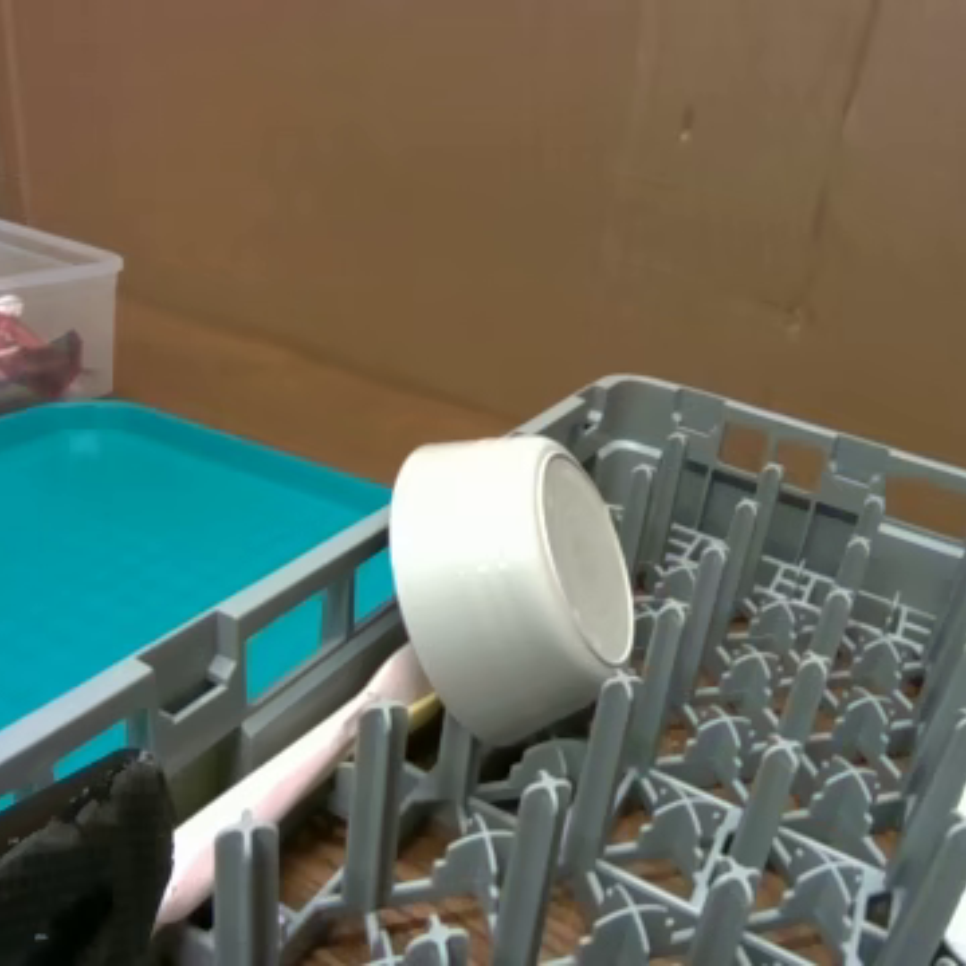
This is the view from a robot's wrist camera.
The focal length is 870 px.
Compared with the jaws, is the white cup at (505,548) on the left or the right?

Left.

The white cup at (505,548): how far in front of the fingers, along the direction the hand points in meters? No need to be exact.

0.18 m.

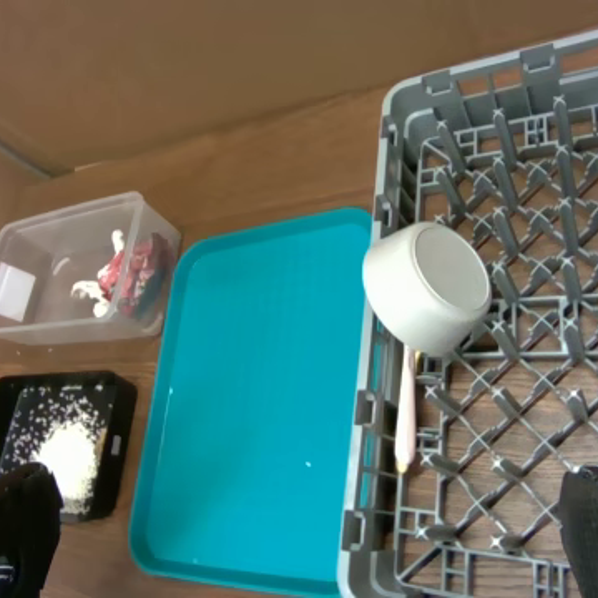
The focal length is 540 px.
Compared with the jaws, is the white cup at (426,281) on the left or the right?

Right.

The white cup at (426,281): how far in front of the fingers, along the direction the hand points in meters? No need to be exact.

0.32 m.

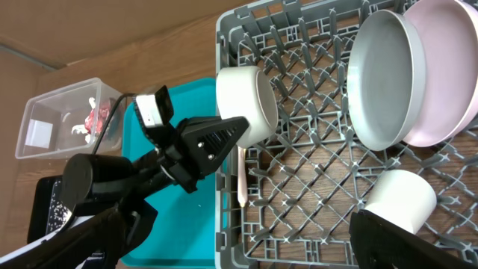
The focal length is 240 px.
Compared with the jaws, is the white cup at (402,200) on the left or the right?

Right.

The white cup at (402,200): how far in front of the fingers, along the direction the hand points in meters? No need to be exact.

0.16 m.

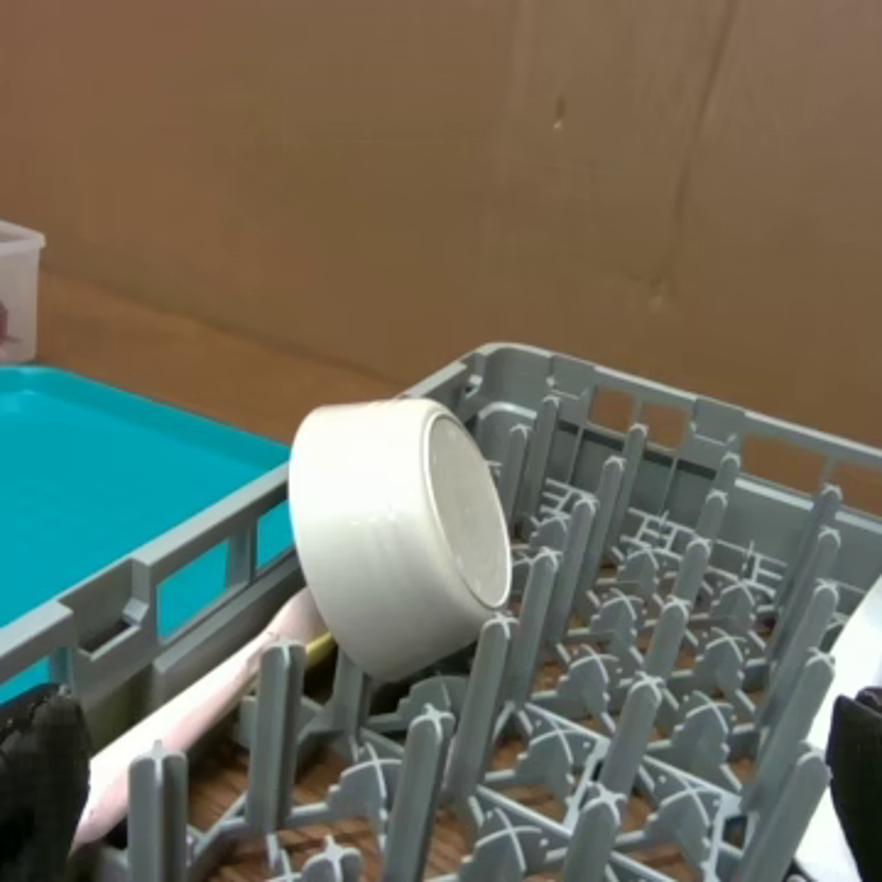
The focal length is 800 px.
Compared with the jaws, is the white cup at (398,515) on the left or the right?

Left.

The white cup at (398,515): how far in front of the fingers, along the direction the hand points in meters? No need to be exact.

0.17 m.

